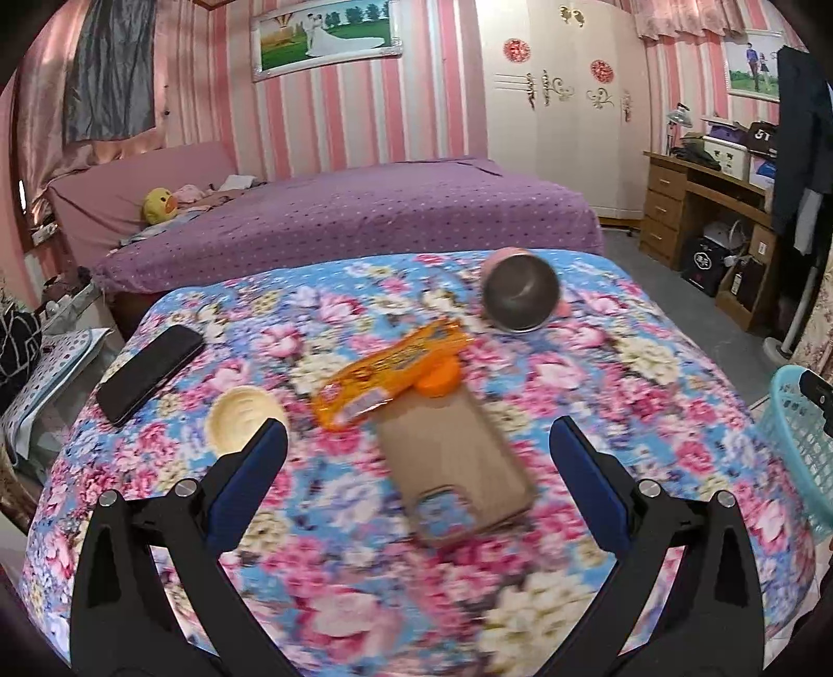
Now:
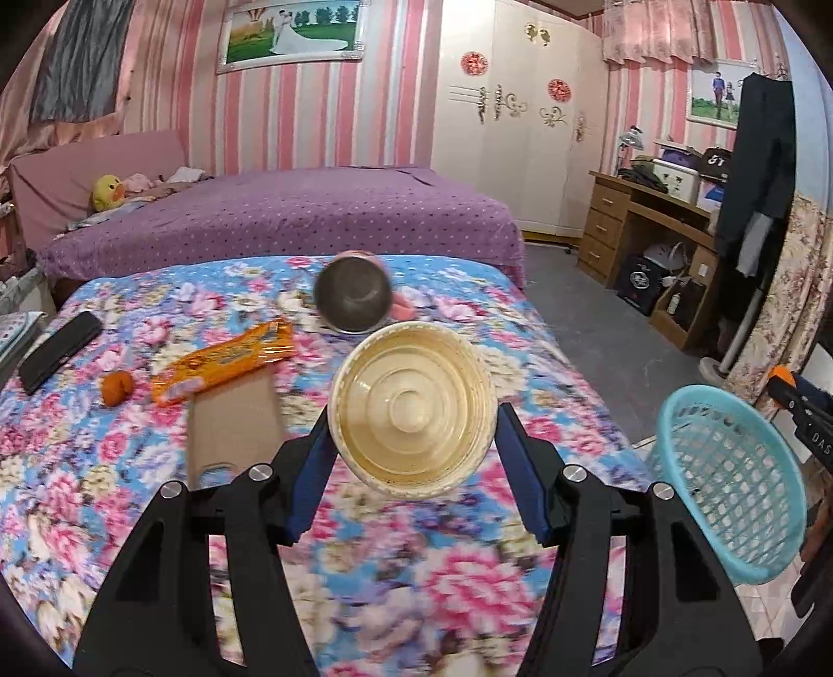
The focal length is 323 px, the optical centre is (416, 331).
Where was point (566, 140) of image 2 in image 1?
[615, 121]
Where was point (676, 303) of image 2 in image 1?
[738, 283]
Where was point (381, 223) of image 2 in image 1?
[466, 216]
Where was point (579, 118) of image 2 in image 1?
[625, 98]
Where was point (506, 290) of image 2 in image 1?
[631, 282]
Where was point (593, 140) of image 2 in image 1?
[641, 119]
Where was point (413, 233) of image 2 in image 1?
[497, 225]
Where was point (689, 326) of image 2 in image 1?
[752, 306]
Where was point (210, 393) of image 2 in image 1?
[394, 409]
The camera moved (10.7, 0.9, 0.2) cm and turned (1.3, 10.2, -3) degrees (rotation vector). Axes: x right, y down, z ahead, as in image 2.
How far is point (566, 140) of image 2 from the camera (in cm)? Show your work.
Match in image 1: (615, 121)
Lens distortion: too large to triangulate
Estimated depth ≈ 211.4 cm
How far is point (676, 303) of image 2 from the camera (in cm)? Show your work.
Match in image 1: (738, 283)
Lens distortion: too large to triangulate
Estimated depth ≈ 134.9 cm
